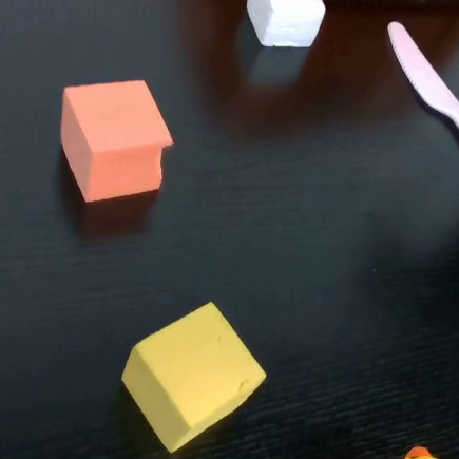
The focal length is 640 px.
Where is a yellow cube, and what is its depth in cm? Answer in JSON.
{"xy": [190, 374], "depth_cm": 23.0}
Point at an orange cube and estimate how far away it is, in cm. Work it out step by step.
Pixel: (115, 136)
Edges: (107, 83), (125, 195)
Apparent span = sqrt((125 - 107)^2 + (195 - 83)^2) = 113 px
True span: about 5.1 cm
Depth = focal length * true span / apparent span = 640 * 5.1 / 113 = 28.9 cm
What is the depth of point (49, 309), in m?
0.265
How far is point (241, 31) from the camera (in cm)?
39.8
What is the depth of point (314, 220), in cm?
33.7
